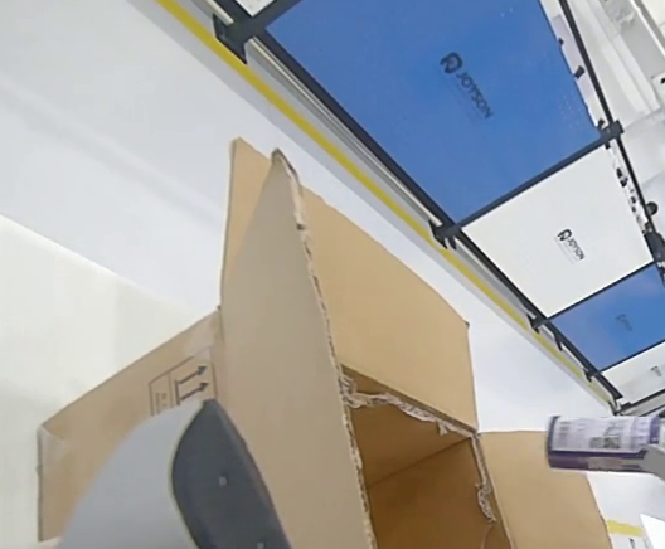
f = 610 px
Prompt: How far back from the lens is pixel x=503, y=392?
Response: Roughly 2953 millimeters.

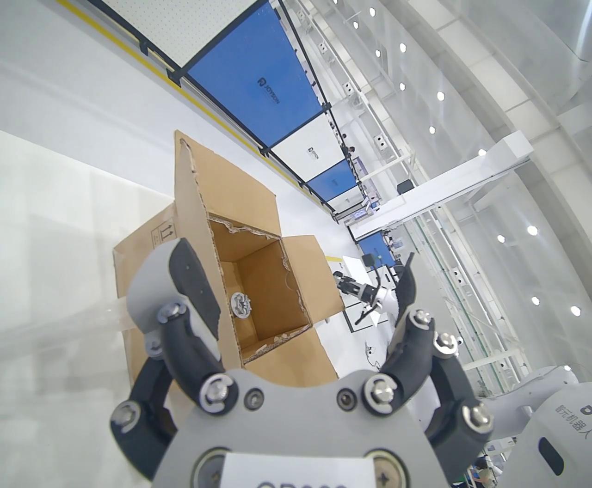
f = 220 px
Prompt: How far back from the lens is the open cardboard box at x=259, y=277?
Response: Roughly 562 millimeters.

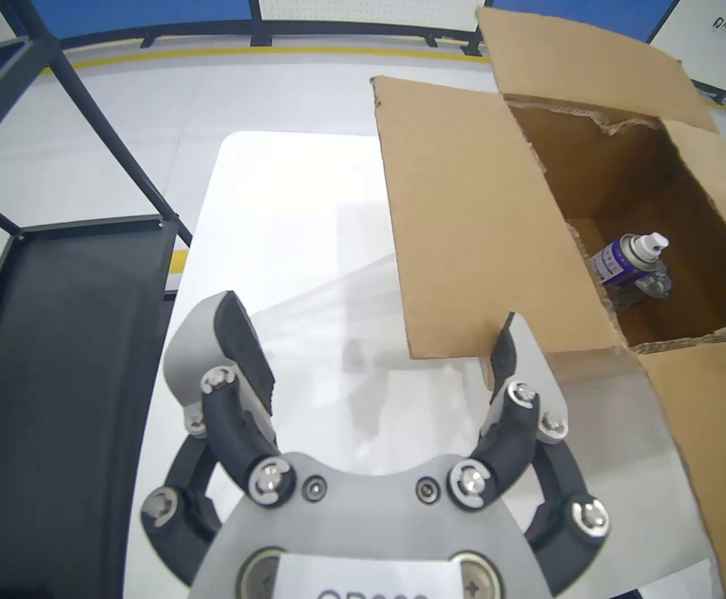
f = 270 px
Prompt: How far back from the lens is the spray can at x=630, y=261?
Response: Roughly 249 millimeters.

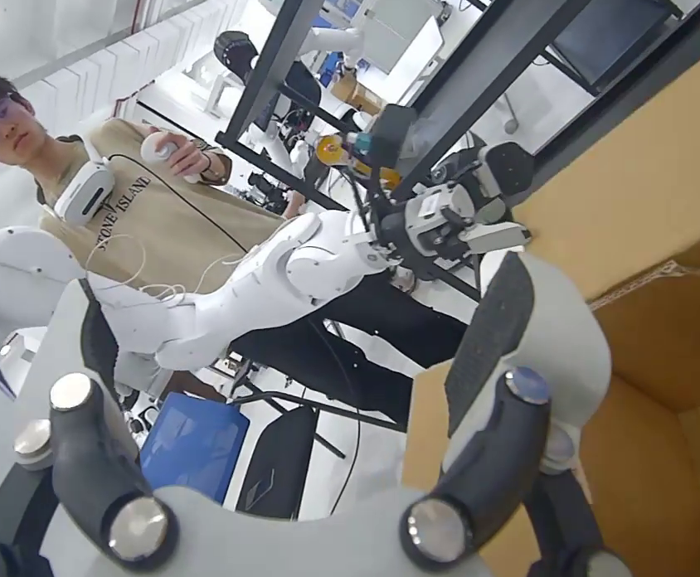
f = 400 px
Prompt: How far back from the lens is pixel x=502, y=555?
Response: Roughly 240 millimeters.

